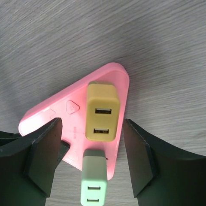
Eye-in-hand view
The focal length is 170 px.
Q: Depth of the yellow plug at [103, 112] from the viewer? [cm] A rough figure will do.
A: About 14 cm.
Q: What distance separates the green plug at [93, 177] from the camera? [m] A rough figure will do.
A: 0.16 m, roughly.
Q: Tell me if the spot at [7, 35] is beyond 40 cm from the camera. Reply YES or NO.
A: NO
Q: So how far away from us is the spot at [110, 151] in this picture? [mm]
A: It's about 196 mm away.
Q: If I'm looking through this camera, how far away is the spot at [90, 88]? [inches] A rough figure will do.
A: Estimated at 6 in.
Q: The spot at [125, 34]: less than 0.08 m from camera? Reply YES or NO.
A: NO
